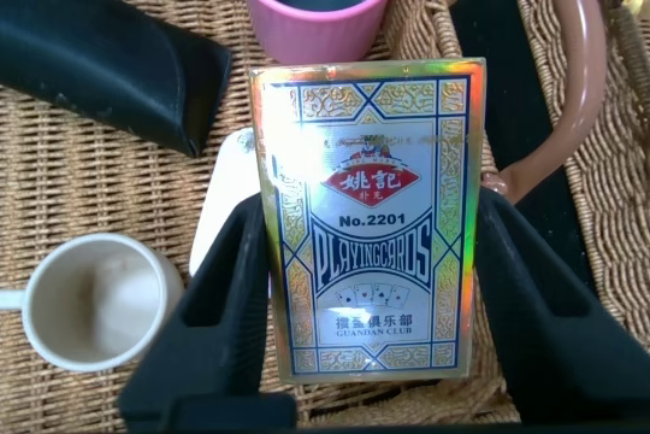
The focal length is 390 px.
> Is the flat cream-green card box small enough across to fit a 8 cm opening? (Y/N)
Y
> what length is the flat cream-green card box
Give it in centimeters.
Roughly 9.4 cm.
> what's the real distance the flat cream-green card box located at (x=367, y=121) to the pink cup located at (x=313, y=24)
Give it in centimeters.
About 11.9 cm, straight-line.
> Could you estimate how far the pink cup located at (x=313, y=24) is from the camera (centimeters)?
Somewhere near 19.6 cm.
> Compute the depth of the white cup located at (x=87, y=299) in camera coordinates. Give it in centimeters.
It's about 18.7 cm away.
